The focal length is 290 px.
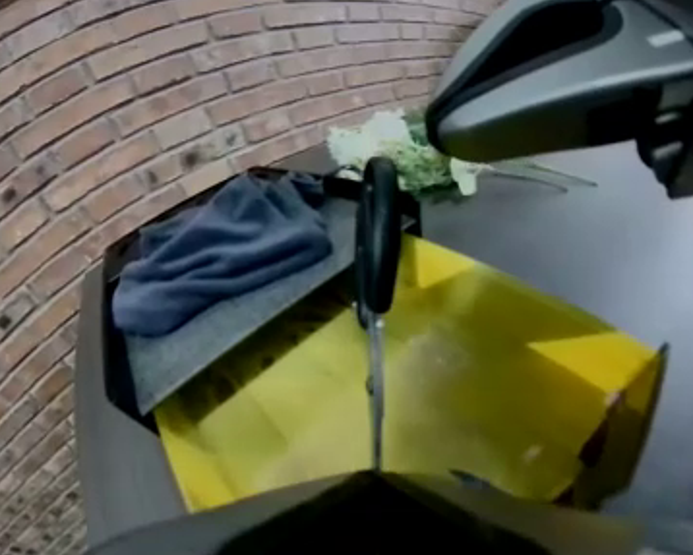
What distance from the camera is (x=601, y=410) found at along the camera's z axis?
117 mm

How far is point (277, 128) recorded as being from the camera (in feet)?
2.225

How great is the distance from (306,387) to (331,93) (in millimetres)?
788

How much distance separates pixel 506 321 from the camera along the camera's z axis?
0.168 m

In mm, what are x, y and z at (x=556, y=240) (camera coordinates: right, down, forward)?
(205, -43, 253)

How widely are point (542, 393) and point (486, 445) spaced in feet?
0.154

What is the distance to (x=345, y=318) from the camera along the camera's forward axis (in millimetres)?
214

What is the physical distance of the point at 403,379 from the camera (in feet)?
0.536

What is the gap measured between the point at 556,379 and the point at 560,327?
3.2cm

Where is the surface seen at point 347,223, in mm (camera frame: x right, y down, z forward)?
(1, -39, 210)

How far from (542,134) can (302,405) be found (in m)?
0.178

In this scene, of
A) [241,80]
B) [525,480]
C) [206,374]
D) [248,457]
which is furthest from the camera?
[241,80]

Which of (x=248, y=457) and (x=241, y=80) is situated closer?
(x=248, y=457)

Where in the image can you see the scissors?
(376, 258)

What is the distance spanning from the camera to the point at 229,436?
0.153m

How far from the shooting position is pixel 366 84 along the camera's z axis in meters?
0.782

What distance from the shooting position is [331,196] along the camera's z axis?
254mm

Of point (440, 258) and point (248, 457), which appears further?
point (440, 258)
